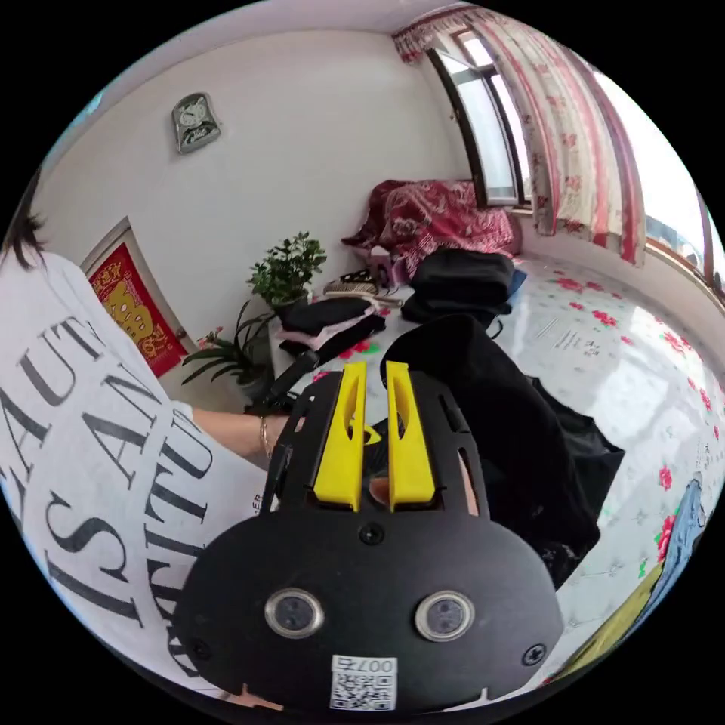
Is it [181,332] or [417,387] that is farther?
[181,332]

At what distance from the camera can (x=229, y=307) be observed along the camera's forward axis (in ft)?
3.873

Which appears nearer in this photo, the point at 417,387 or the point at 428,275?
the point at 417,387

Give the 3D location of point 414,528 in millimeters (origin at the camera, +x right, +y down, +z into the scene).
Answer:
(13, 41, 45)

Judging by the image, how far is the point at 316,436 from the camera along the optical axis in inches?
3.00

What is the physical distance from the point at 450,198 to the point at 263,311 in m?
1.417

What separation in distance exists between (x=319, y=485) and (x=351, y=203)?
162.5 centimetres

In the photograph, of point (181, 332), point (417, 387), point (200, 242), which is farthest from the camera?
point (181, 332)

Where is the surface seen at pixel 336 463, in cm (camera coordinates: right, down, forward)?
(-0.9, 3.2, 6.7)

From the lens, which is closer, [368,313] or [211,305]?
[368,313]

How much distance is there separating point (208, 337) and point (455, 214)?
171.1 centimetres

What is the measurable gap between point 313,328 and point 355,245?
3.251 ft

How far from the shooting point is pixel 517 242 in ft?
3.989

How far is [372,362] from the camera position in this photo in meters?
0.692

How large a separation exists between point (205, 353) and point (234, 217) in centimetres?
85.8

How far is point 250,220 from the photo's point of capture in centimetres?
99.7

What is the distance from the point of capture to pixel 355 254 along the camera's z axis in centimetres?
137.0

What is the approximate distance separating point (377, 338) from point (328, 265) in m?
0.853

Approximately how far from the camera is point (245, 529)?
0.141ft

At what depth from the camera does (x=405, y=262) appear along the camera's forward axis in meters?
1.056

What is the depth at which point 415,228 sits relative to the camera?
102.9 cm

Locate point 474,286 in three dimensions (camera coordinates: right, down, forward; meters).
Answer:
(0.334, -0.249, 0.558)

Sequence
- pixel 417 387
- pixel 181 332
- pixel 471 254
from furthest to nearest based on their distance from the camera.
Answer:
pixel 181 332
pixel 471 254
pixel 417 387
